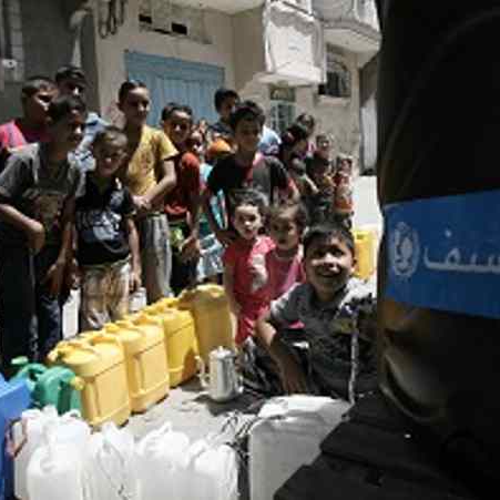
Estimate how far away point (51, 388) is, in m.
2.68
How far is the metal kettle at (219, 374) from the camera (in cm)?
332.6
